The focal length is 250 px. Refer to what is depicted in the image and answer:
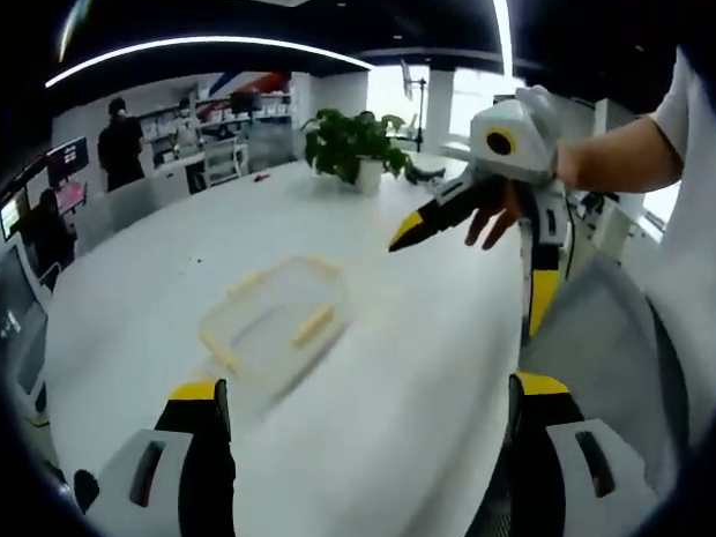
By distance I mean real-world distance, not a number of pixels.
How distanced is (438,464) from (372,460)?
64 millimetres

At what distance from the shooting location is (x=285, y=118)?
16.111 feet

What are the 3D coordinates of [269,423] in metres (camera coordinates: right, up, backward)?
(-0.093, -0.159, -0.204)

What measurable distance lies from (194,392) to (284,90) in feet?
21.351

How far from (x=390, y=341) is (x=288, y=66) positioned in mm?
6484

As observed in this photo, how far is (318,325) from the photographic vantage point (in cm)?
24.4

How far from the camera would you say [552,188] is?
6.06 inches

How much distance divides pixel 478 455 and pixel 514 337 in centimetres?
19.0

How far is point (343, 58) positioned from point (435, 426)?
21.071 feet

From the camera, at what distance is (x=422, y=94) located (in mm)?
1862

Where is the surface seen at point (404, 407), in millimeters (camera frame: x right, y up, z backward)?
(48, -147, -227)

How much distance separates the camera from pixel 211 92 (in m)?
3.326

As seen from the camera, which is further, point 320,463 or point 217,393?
point 320,463

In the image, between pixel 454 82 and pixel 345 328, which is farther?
pixel 454 82

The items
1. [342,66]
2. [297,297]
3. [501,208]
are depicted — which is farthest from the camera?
[342,66]

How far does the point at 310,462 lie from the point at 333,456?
23mm

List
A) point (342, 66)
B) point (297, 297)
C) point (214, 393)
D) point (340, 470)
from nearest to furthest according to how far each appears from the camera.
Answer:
point (214, 393) → point (340, 470) → point (297, 297) → point (342, 66)

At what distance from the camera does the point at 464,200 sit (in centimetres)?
22.3

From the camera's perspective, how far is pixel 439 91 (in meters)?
4.337

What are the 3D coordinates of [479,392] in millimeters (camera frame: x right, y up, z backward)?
(141, -145, -234)

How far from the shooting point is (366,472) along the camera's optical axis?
0.549ft

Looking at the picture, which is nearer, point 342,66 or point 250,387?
point 250,387

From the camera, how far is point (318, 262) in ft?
1.070
